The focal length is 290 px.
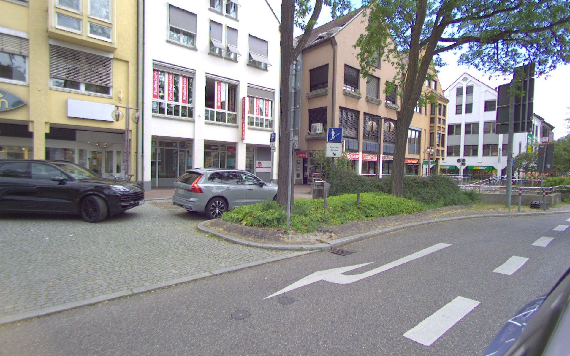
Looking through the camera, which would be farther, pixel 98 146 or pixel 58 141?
pixel 98 146

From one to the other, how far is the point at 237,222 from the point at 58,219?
207 inches

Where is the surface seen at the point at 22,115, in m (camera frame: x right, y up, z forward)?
(-11.32, 2.49, 12.89)

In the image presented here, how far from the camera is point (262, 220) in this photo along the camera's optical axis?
7264 millimetres

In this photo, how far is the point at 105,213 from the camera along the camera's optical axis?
849 centimetres

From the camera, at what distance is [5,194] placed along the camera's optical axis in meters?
8.11

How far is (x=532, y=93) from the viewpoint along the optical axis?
13.1m

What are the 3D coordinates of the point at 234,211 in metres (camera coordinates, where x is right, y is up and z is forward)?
(-1.38, -1.05, 8.79)

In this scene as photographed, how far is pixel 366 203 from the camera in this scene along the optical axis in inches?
377

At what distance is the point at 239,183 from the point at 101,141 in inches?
445

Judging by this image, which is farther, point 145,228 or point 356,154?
point 356,154

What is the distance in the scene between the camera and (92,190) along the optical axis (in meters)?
8.45

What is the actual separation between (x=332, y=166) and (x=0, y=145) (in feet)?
58.8

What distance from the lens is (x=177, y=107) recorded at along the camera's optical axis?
18.2 metres

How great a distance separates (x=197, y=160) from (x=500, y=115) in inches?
643

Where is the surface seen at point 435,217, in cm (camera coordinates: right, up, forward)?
(512, -136, 976)

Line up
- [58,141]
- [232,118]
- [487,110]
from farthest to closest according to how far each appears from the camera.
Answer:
[487,110], [232,118], [58,141]

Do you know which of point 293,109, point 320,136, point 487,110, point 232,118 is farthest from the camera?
point 487,110

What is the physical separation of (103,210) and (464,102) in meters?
52.8

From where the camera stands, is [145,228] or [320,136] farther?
[320,136]

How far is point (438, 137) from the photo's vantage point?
3325 centimetres

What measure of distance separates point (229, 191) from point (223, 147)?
13.3 m

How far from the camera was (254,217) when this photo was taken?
7.45 meters
